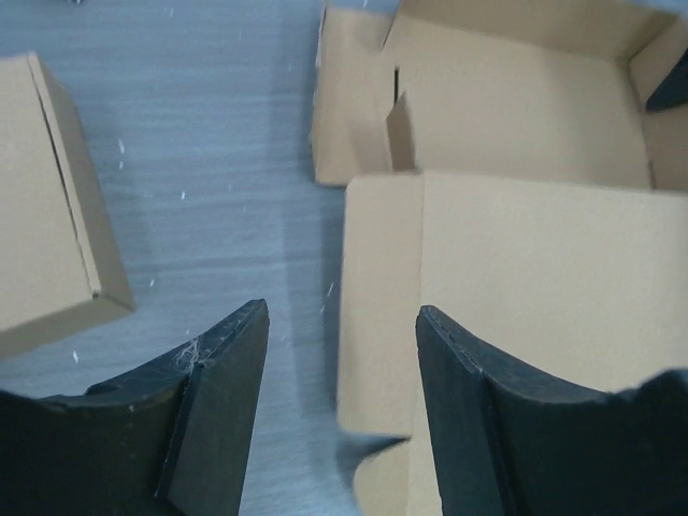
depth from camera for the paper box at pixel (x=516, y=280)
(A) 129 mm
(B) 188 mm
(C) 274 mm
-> (C)
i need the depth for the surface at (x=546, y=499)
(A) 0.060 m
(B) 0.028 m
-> (A)
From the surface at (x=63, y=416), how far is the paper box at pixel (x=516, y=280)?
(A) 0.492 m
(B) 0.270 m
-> (B)
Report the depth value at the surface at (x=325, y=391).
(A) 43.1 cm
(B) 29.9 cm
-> (B)
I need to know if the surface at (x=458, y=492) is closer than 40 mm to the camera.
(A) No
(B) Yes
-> (A)
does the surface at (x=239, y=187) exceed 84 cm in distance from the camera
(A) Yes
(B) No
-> (B)
